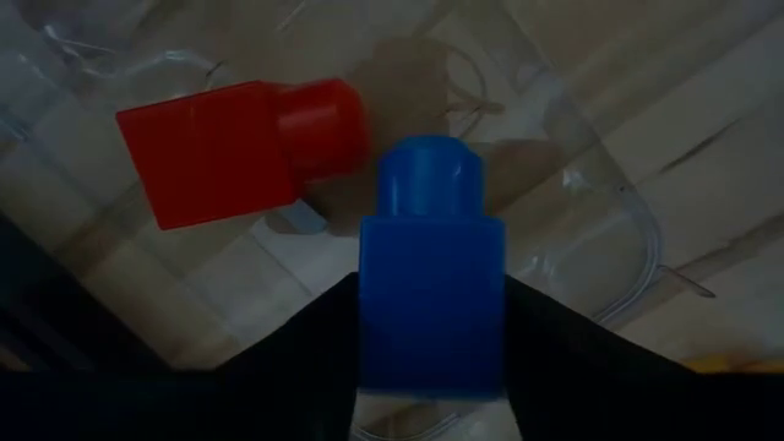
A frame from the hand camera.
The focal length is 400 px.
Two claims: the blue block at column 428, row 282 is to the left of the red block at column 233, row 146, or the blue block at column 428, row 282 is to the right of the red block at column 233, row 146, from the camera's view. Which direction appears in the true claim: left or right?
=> Right
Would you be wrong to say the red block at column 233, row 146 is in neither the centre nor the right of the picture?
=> No
